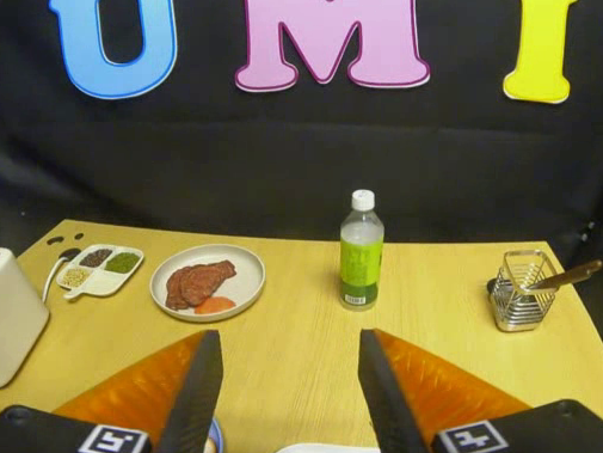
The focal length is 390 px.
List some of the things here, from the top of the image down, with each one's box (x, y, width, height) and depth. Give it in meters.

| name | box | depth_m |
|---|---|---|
| green labeled plastic bottle | [340, 189, 44, 118] | 0.514 |
| round white plate | [149, 244, 116, 79] | 0.647 |
| white divided tray | [56, 244, 87, 55] | 0.665 |
| wire basket | [490, 250, 70, 82] | 0.468 |
| brown steak | [165, 259, 71, 51] | 0.630 |
| orange food slice | [374, 329, 156, 116] | 0.093 |
| orange food slice | [53, 332, 152, 115] | 0.093 |

